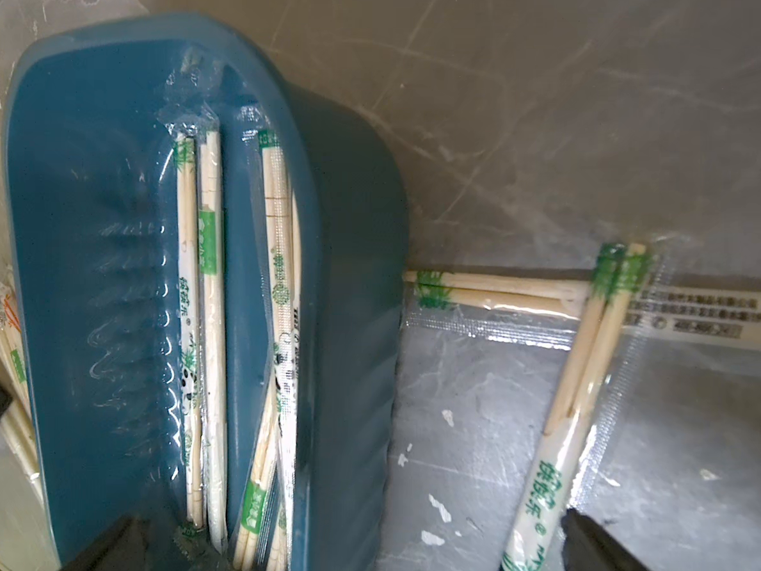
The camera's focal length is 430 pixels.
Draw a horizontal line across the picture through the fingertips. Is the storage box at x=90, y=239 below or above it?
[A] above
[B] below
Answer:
A
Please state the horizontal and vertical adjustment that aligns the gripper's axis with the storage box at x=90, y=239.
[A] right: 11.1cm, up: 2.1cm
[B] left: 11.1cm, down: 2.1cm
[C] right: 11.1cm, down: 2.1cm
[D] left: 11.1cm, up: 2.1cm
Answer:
D
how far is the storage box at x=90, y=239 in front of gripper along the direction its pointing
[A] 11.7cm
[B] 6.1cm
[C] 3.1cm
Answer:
A
